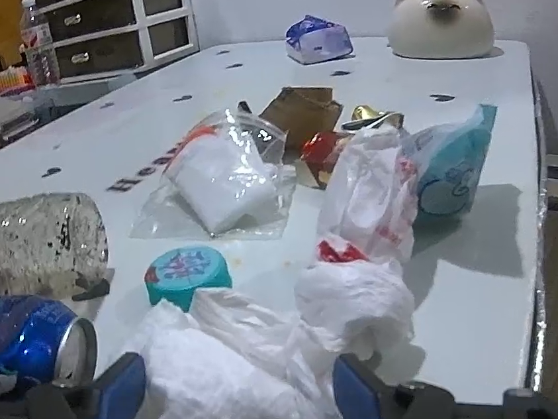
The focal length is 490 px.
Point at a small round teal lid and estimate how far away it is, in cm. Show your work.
Location: (178, 272)
Endpoints: (149, 297), (222, 255)
Span in the image = sqrt((222 - 149)^2 + (297 - 255)^2) = 84 px
Physical span: about 4.9 cm
Depth = focal length * physical span / span in the image = 490 * 4.9 / 84 = 28.6 cm
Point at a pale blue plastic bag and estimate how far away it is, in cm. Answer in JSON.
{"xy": [447, 152], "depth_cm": 25.7}
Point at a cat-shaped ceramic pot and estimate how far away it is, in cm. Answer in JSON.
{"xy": [435, 24], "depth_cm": 66.7}
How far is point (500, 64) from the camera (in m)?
0.64
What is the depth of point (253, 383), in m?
0.17
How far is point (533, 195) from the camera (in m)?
0.31
